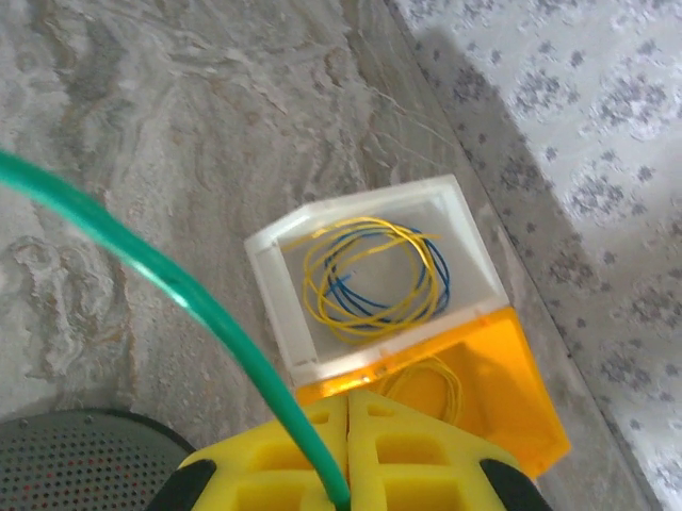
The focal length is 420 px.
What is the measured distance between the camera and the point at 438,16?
473 millimetres

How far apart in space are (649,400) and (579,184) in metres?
0.228

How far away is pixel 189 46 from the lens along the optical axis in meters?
0.398

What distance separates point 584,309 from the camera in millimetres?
440

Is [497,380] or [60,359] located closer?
[60,359]

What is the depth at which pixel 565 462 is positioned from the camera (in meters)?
0.407

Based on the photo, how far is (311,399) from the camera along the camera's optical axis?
0.301 metres

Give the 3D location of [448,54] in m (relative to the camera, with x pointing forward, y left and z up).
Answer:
(0.479, -0.122, 0.233)

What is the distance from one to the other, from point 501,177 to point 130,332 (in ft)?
1.330

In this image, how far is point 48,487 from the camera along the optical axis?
218 mm

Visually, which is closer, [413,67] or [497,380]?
[497,380]

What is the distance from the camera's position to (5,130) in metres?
0.320

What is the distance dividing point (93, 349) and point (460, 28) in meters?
0.471

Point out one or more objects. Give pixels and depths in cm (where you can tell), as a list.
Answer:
- white bin (272, 277): 31.9 cm
- green cable (161, 277)
- orange bin (512, 395): 35.3 cm

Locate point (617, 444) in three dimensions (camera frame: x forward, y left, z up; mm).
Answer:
(444, -296, -203)

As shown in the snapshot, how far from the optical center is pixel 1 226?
30.1cm

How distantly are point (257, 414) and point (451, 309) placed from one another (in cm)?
18.1

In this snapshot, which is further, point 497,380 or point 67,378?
point 497,380
